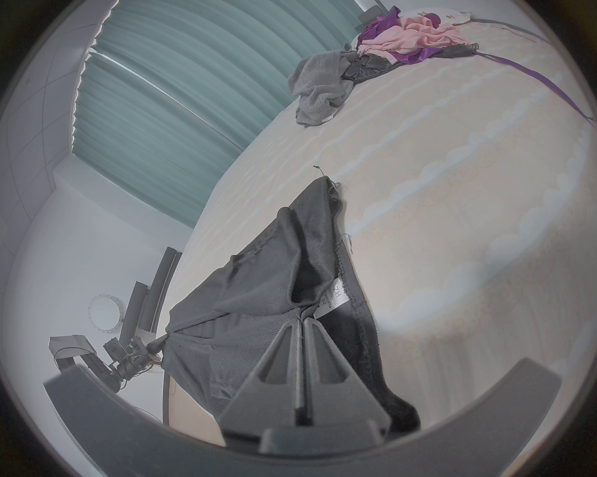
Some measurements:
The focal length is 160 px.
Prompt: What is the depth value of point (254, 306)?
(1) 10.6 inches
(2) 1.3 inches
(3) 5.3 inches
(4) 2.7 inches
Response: (3) 5.3 inches

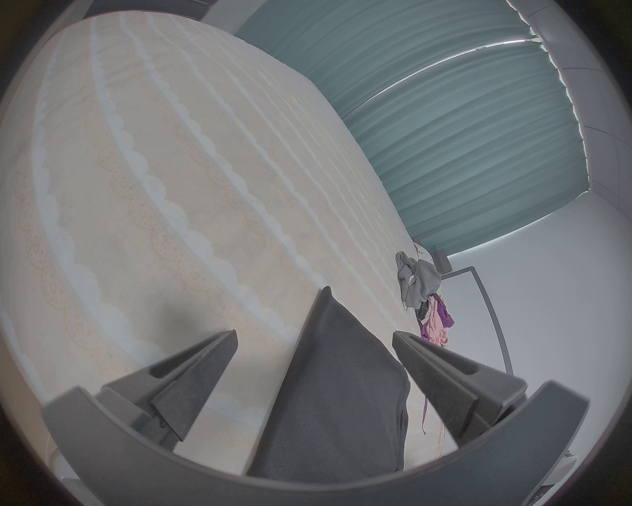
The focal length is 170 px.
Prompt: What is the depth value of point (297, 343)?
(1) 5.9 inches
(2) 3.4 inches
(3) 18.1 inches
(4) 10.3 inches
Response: (1) 5.9 inches

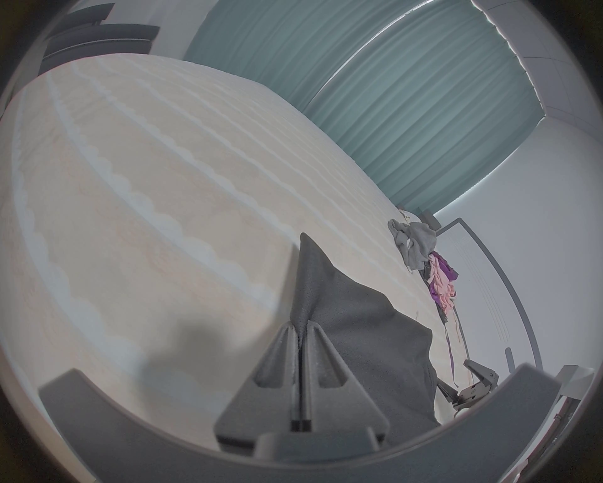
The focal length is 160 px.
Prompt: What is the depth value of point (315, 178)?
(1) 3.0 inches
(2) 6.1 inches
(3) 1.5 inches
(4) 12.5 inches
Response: (4) 12.5 inches

